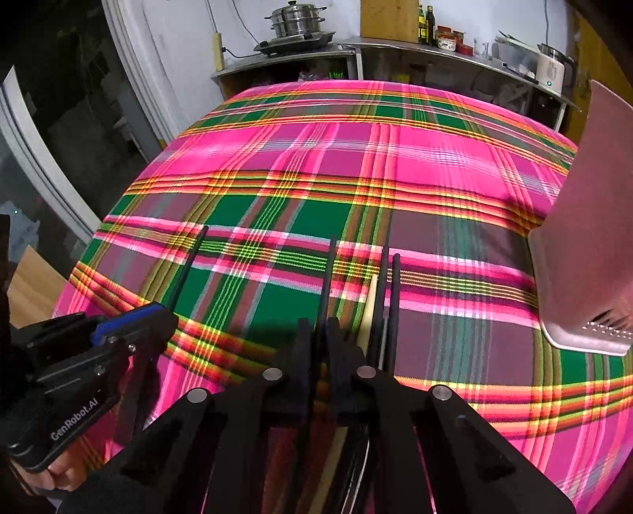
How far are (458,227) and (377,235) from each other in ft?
0.200

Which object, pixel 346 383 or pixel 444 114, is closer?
pixel 346 383

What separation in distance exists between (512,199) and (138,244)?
34.8 cm

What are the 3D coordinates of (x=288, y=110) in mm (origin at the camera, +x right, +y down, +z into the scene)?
(-38, -221, 295)

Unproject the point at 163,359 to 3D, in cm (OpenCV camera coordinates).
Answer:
(-10.0, 6.2, 12.9)

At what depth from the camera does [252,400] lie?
0.067 metres

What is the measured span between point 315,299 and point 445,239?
0.094m

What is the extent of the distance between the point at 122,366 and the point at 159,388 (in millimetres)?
41

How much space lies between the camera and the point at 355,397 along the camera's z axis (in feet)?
0.235

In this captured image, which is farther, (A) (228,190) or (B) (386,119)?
(B) (386,119)

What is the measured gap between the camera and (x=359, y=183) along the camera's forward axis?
18.5cm

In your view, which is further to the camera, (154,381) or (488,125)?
(488,125)

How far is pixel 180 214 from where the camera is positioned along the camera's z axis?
202 millimetres

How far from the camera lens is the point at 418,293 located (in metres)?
0.129

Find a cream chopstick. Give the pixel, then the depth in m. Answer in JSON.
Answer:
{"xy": [370, 305], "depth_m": 0.130}

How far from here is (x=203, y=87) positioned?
0.893 meters

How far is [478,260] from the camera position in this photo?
0.132 m

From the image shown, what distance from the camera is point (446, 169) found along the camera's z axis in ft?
0.594
